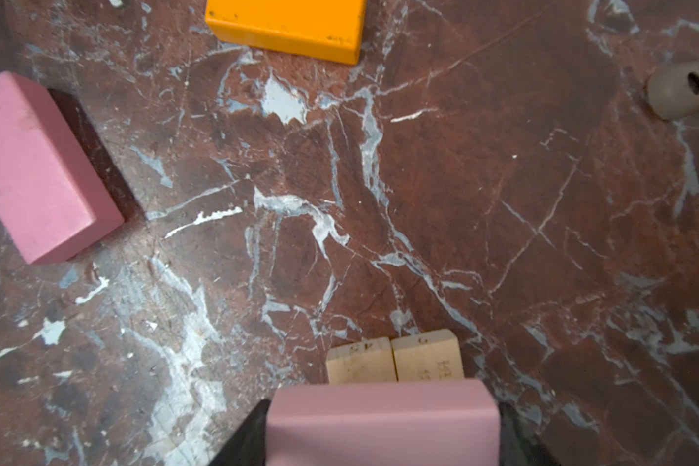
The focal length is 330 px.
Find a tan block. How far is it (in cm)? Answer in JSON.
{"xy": [426, 353], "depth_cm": 12.4}
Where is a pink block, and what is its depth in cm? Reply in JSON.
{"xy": [373, 449], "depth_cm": 8.0}
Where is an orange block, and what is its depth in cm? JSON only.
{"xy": [281, 4], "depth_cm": 12.5}
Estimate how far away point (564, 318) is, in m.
0.142
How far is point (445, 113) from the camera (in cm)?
14.2
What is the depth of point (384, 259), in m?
0.139
